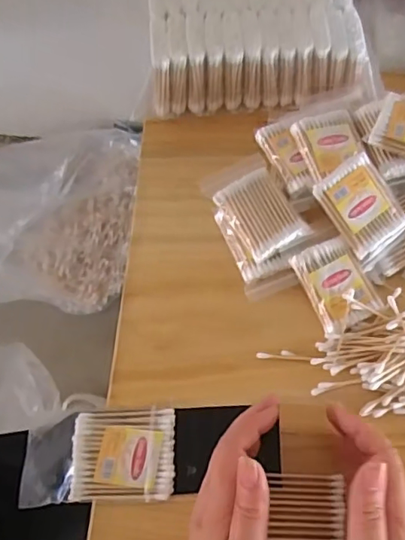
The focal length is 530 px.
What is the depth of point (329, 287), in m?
0.439
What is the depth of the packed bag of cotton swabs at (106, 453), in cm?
39.3
